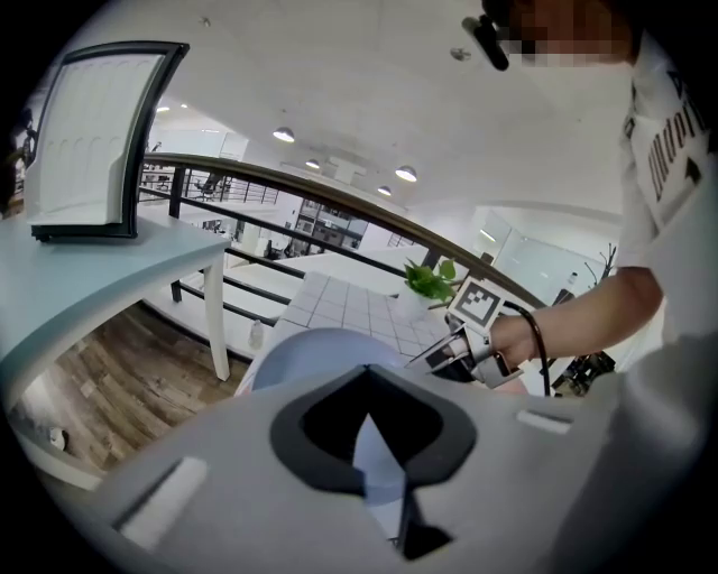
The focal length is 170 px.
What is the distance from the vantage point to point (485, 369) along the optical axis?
7.83 inches

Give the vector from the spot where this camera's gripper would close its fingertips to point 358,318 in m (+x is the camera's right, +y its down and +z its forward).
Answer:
(-0.016, 0.031, 0.295)

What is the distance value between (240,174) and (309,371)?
0.81 metres

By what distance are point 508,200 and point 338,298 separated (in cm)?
297.9

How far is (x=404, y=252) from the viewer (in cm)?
230.7

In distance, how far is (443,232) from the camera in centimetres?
389.3

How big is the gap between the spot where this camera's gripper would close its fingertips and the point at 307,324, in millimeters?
235

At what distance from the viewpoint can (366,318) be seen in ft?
1.37

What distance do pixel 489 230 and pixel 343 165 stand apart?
508.3cm

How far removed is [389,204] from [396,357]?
23.928 ft

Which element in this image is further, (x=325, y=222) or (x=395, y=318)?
(x=325, y=222)

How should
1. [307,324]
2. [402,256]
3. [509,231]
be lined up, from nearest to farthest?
1. [307,324]
2. [402,256]
3. [509,231]

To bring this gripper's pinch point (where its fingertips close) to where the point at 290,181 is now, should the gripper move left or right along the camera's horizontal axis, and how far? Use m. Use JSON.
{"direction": "left", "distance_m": 0.295}

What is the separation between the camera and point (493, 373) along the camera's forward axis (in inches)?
7.56

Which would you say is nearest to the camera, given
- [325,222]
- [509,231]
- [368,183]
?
[509,231]

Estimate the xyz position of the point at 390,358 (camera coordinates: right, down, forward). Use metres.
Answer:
(0.051, 0.129, 0.278)

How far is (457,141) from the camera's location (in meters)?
2.69

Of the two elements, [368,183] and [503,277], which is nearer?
[503,277]

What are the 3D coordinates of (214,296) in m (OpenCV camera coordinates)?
(-0.526, 0.043, 0.492)

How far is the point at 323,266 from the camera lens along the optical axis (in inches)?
86.69

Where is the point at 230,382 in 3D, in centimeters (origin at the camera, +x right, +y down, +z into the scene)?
(-70.7, 53.1, 69.7)

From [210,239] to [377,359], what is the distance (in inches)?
23.05

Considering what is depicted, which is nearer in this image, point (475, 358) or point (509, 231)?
point (475, 358)

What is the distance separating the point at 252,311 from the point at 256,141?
5.79m

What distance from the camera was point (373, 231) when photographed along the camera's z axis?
23.058 ft

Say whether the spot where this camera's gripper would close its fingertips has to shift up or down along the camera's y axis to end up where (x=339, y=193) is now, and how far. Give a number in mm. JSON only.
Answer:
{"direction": "up", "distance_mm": 420}

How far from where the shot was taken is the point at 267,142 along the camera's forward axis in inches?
156.79
